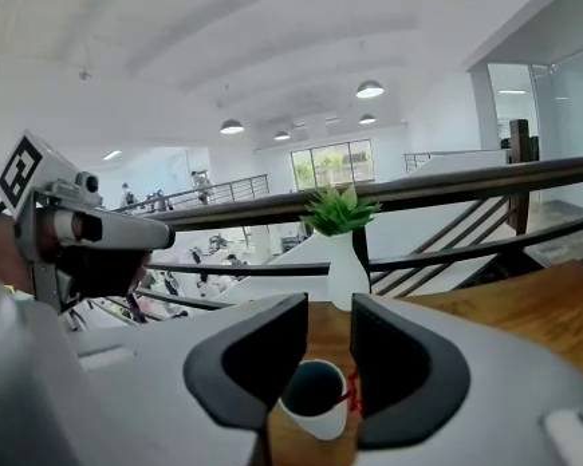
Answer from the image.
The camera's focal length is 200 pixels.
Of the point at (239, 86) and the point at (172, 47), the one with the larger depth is the point at (239, 86).
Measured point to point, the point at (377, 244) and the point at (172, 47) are 4.73 m apart.
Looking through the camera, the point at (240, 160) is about 7.31 m away.
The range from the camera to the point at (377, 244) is 1.94 m.
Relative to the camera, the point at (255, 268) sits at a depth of 0.70 m.
